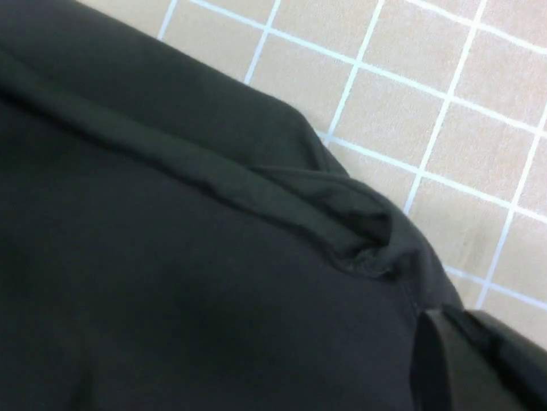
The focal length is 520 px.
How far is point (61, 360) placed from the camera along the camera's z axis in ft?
0.76

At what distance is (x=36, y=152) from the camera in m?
0.24

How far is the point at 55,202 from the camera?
242 millimetres

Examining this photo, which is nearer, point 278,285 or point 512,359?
point 512,359

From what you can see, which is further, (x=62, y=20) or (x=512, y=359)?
(x=62, y=20)

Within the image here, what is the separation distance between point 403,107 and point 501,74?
0.05 m

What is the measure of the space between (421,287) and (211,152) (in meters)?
0.12

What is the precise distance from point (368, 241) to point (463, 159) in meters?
0.06

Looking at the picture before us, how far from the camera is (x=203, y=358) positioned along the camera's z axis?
0.778 feet

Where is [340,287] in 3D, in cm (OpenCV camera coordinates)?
(3.2, 3.9, 24.4)

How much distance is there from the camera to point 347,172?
0.25m

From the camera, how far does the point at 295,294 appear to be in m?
0.24

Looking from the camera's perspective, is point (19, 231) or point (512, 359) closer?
point (512, 359)

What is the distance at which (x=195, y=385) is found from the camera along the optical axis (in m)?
0.24

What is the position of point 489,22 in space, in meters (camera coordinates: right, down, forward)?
(0.111, -0.094, 0.271)

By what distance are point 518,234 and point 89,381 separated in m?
0.21

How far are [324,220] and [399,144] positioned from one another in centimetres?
5.6

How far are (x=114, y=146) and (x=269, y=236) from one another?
8.4 cm

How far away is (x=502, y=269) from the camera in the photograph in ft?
0.82

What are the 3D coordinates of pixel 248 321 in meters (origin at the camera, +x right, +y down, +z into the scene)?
(-0.012, 0.054, 0.240)

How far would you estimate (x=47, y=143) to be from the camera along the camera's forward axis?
24.4cm
